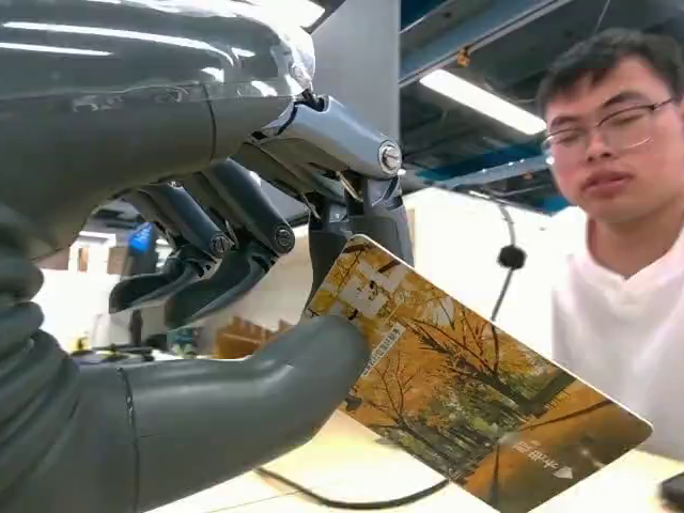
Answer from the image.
Operator: The surface at [490, 219] to the surface at [252, 338], how far? (Unit: centimetres) Digits only.
Robot: 59.1
Operator: From the camera, how far is the surface at [485, 269]? (Unit: centimetres) Digits only.
Robot: 45.9
Operator: What depth would a depth sensor at the camera report for the surface at [252, 338]? (Unit: centimetres) Digits only.
Robot: 91.5
Operator: Say the depth of the surface at [534, 242]. (Unit: centimetres) Digits only.
Robot: 50.9
Operator: Can you measure the surface at [477, 284] to the surface at [500, 302]? (Unit: centimetres) Digits only.
Robot: 3.7
Operator: How far apart are the surface at [485, 269] and the surface at [534, 242] in real space, point to point? (Unit: centimetres) Digits only.
Robot: 9.2
Operator: In this photo, does the surface at [500, 302] lie less than 100 centimetres from the point the shot was taken from?
Robot: Yep
